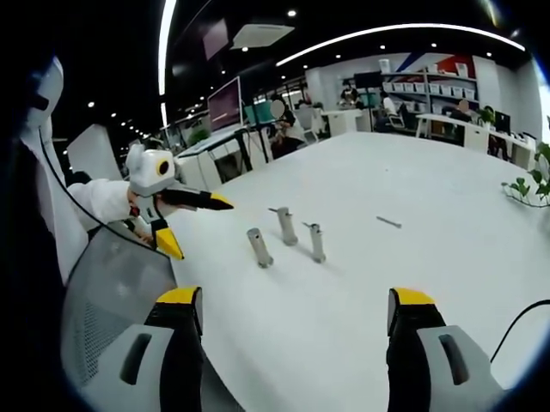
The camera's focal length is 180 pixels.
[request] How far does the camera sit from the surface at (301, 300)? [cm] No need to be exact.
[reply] 21 centimetres.
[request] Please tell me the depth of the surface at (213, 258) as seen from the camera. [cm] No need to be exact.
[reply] 31 centimetres.
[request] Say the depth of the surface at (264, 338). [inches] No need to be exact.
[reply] 7 inches.
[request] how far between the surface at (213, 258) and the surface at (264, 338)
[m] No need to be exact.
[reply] 0.19 metres.
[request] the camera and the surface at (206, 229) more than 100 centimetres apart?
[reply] Nope.
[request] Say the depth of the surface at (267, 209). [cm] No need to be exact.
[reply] 42 centimetres.
